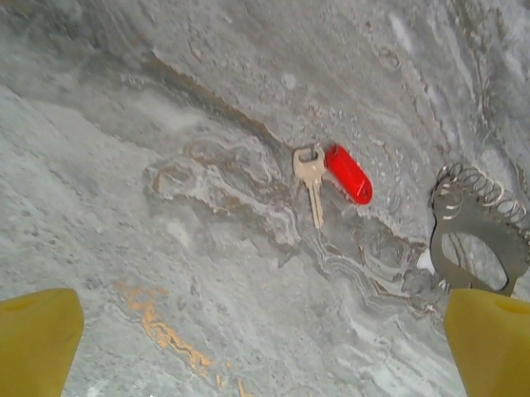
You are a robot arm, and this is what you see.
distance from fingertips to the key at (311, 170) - 6.2 in.
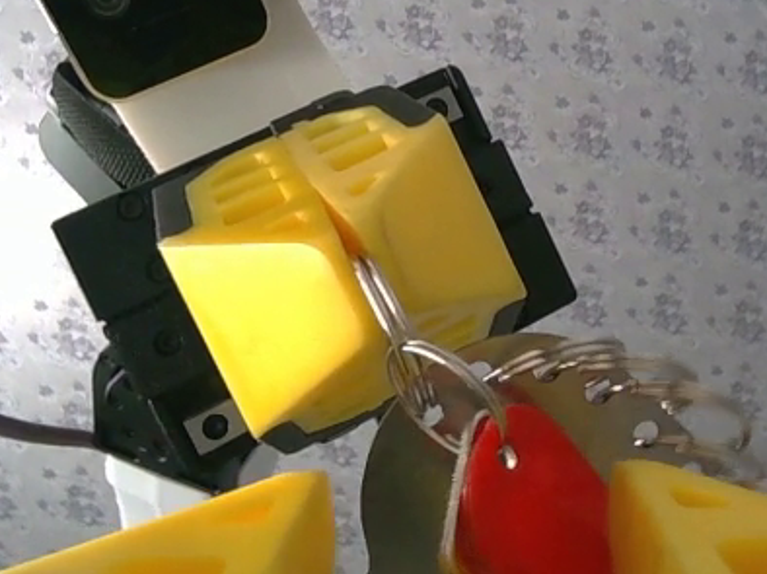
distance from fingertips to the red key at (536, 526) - 0.4 in.
